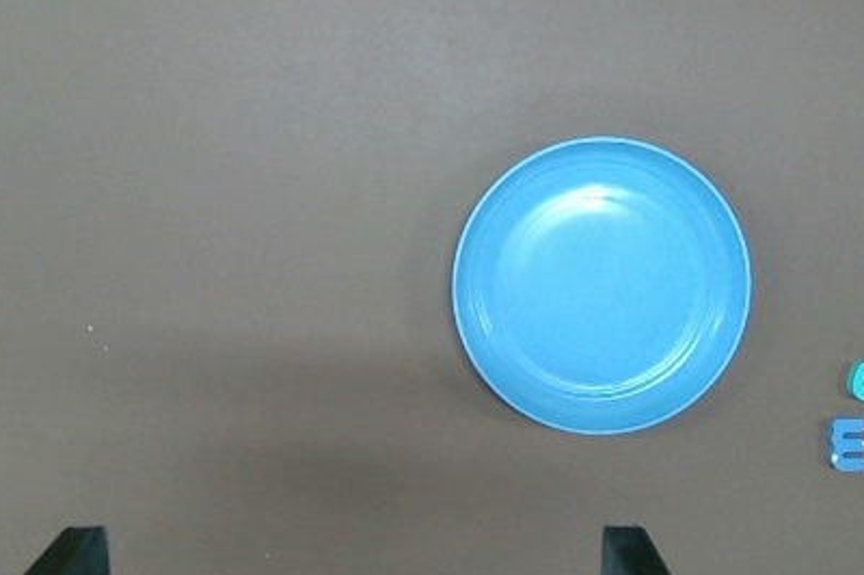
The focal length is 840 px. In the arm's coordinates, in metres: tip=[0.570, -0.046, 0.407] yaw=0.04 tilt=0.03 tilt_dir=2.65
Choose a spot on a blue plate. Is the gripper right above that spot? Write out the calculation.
Blue plate: pixel (601, 286)
Spot straight below the gripper: (410, 276)
Gap right in the image ≈ 0.130 m
Gap up in the image ≈ -0.008 m
Image right, in the arm's axes = (cos(yaw), sin(yaw)) = (cos(0.04), sin(0.04)) = (0.999, 0.040)
Image up, in the arm's axes = (-sin(yaw), cos(yaw)) = (-0.040, 0.999)
Move = gap right × image right + gap up × image up = 0.130 × (0.999, 0.040) + (-0.008) × (-0.040, 0.999) = (0.130, -0.003) m
Target = tip + move = (0.570, -0.046) + (0.130, -0.003) = (0.700, -0.049) m
Length of the move = √(0.130² + (-0.003)²) = 0.130 m
Lined up (within 0.02 m)? 0.130 ≥ 0.02, so no
